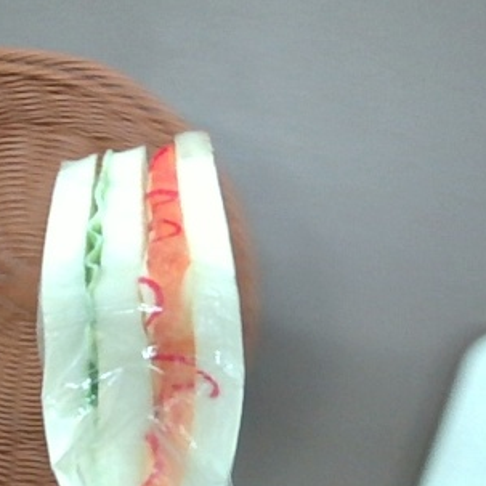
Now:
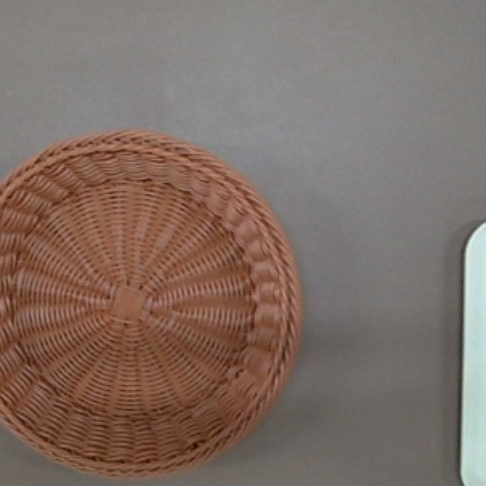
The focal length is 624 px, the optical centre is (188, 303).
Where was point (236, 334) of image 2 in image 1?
hidden
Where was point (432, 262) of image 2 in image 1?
[422, 357]
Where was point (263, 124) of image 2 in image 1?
[272, 117]
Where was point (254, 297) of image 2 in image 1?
hidden
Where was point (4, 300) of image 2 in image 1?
out of view
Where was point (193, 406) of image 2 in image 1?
hidden
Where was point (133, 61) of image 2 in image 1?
out of view
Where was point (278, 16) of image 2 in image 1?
out of view
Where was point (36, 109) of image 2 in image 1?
out of view
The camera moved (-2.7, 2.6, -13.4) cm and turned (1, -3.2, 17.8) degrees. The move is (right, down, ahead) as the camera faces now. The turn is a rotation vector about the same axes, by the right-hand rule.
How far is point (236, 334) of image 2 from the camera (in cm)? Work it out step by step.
Match in image 1: hidden, so can't triangulate
Depth ≈ 55.4 cm
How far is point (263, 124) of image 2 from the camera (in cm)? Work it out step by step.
Match in image 1: (272, 117)
Lens distortion: small
With the camera's turn undone = (272, 117) rotated by (-1, 3.2, -17.8) degrees = (247, 105)
Shift in y = 105 - 124 = -19 px
Pixels from centre = 105 - 303 = -198 px
Depth = (focal length * move down - pixels from centre * move ahead) / shift = (624 * 2.6 - (-198) * (-13.4)) / (-19) = (1622.4 - 2653.2) / (-19) = -1030.8 / (-19) = 54.3 cm
